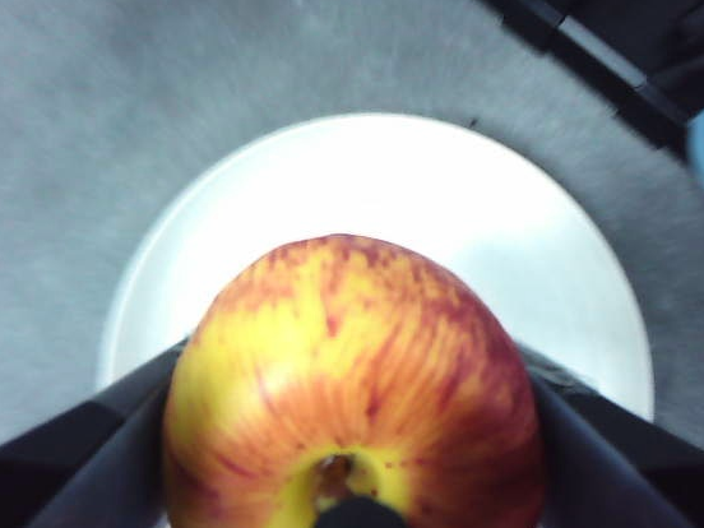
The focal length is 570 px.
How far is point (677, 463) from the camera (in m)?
0.080
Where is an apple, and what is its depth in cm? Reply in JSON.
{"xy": [347, 370], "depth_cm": 8.4}
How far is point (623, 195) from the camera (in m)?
0.245
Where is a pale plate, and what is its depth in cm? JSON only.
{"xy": [426, 185], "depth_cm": 24.0}
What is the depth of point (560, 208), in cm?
22.2
